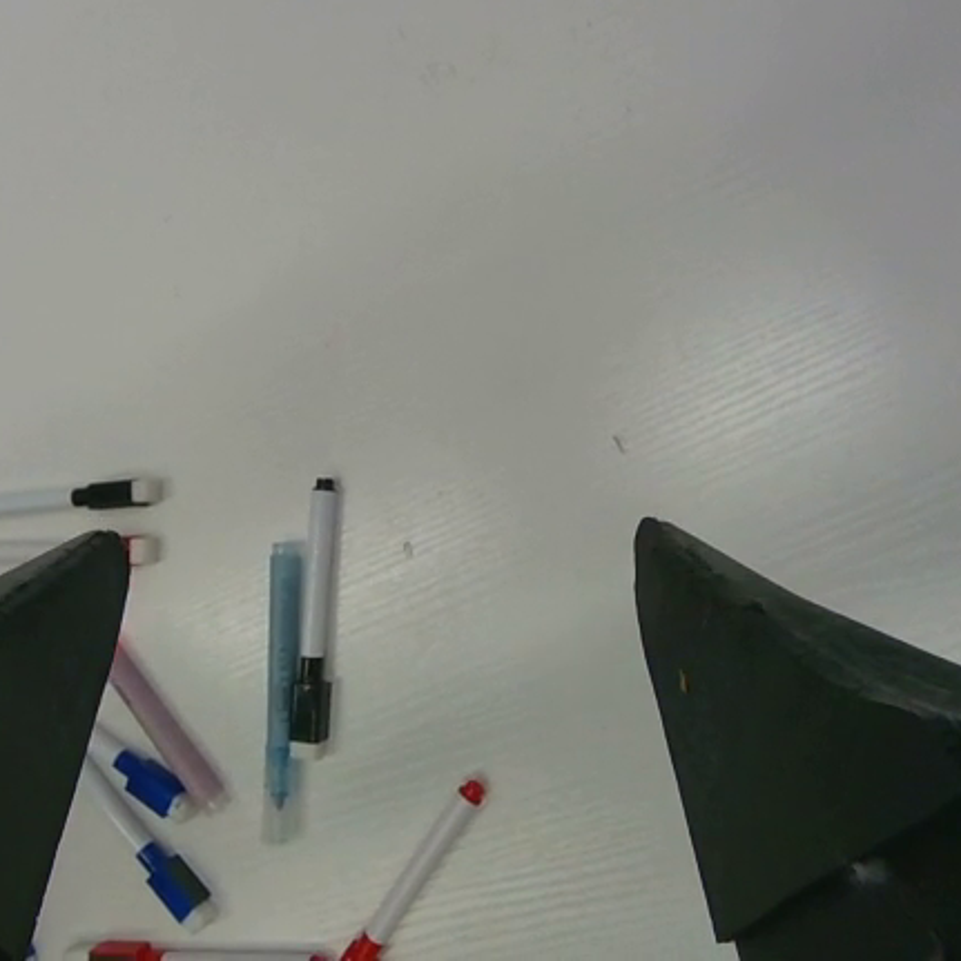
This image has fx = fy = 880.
The left/right displacement of the blue-gripped ballpoint at (286, 560) relative to the tool tip is 1.7 in left.
The gripper's remaining advance to be level with the white pen at (311, 699) is 2.4 in.
Centering the tool tip on the white pen at (311, 699) calls for a sideways translation of 1.3 in left.
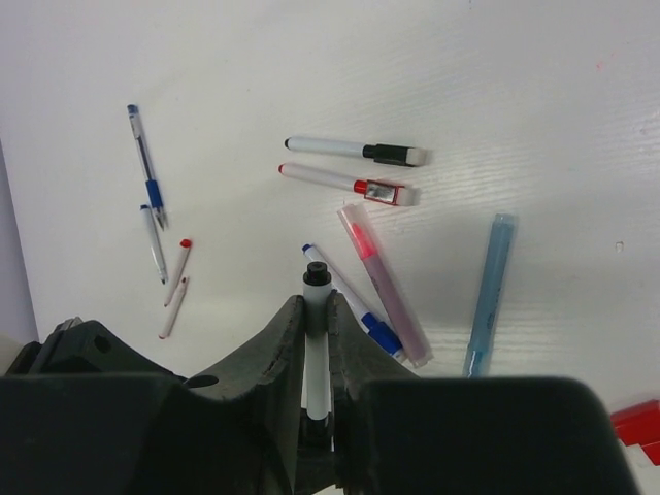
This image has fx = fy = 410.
The left/right displacement of the pen at (480, 345) relative to the tool tip is 3.7 in right.
The gripper's remaining advance to be level with the pink highlighter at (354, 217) is 4.6 in.
Centering the tool tip on the pink highlighter calls for a sideways translation of 0.8 in right.
